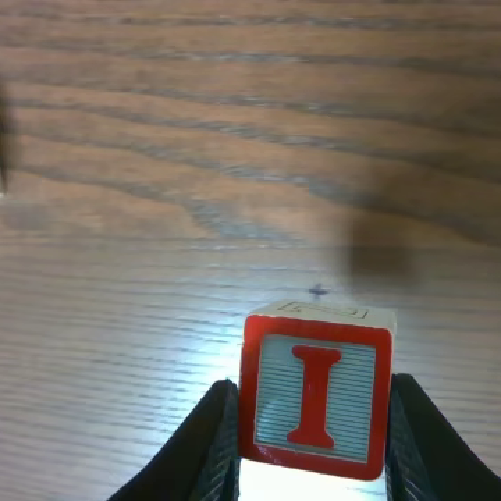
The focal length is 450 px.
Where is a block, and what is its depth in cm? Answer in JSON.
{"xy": [316, 354], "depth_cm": 8.3}
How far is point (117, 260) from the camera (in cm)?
17.0
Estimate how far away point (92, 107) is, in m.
0.167
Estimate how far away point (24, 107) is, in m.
0.172
